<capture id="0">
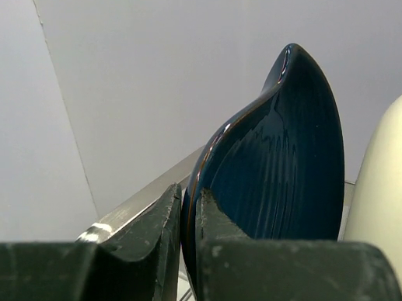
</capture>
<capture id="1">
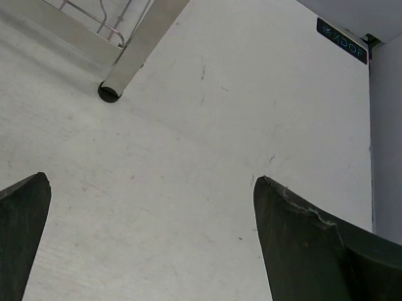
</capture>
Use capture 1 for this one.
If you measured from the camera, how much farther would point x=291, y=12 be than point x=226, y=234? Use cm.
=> 19.9
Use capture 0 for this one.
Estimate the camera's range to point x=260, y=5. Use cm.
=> 36.2
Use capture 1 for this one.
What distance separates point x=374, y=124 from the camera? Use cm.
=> 63.1
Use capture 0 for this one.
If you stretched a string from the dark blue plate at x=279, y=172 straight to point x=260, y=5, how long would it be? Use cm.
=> 25.9
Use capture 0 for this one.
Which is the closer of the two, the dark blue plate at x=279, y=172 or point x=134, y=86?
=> dark blue plate at x=279, y=172
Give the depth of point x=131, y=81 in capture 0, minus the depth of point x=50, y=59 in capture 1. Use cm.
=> 15.4
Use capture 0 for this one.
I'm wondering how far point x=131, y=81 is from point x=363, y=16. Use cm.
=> 34.2
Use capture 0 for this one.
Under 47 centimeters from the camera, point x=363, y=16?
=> Yes
